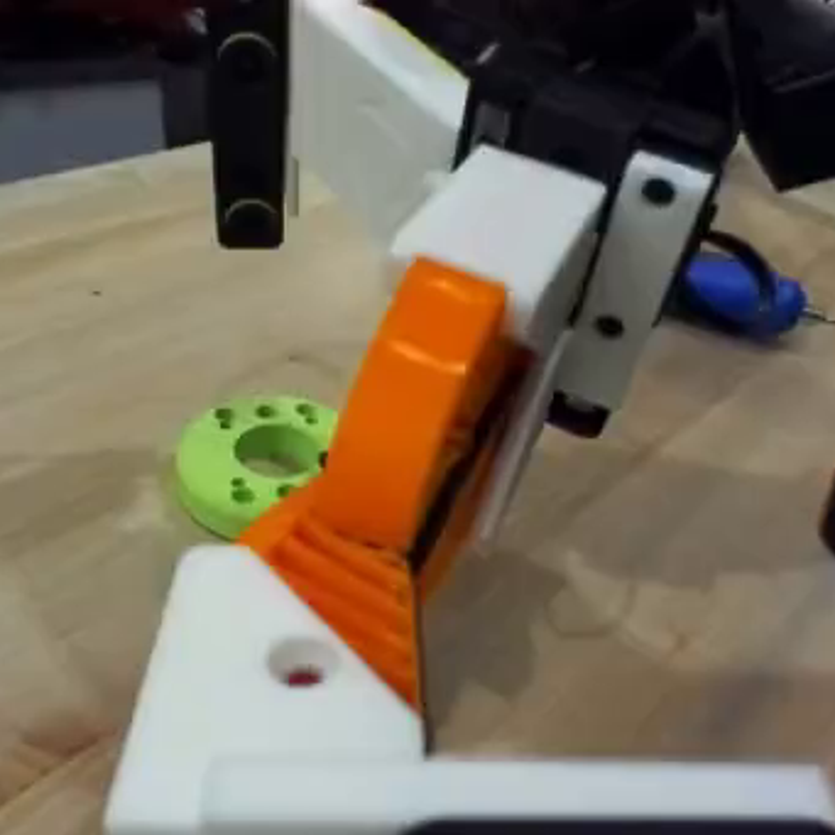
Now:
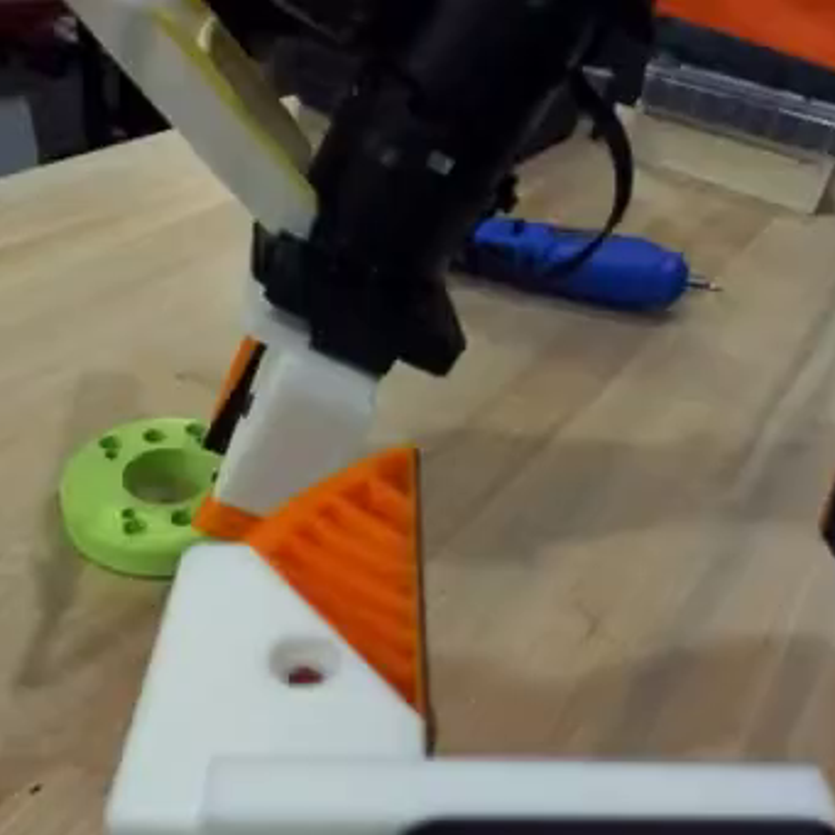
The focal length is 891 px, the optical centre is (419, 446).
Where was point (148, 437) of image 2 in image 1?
[260, 412]
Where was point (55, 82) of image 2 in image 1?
[183, 70]
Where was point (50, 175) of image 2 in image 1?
[179, 157]
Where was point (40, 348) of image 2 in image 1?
[165, 319]
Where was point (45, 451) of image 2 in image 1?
[163, 416]
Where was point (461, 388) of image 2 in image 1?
hidden
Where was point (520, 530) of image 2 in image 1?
[613, 540]
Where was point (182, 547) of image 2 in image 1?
hidden
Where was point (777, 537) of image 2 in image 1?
out of view
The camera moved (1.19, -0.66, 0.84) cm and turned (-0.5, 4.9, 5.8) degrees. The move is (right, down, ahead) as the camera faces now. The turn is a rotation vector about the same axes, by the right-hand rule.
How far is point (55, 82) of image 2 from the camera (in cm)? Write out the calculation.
In image 1: (183, 70)
Lens distortion: small
Without the rotation = (183, 70) rotated by (0.5, -4.9, -5.8) degrees = (60, 80)
Shift in x = 60 − 55 = 5 px, too small to triangulate
Depth ≈ 283.2 cm
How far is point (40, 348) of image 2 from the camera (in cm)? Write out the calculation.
In image 1: (165, 319)
Lens distortion: small
Without the rotation = (165, 319) rotated by (0.5, -4.9, -5.8) degrees = (68, 338)
Shift in x = 68 − 40 = 28 px
Pixels from centre = 68 − 419 = -351 px
Depth = (focal length × move right − pixels from centre × move ahead) ÷ shift = (891 × 1.19 − (-351) × 0.84) ÷ 28 = (1060.29 − (-294.84)) ÷ 28 = 1355.13 ÷ 28 = 48.4 cm
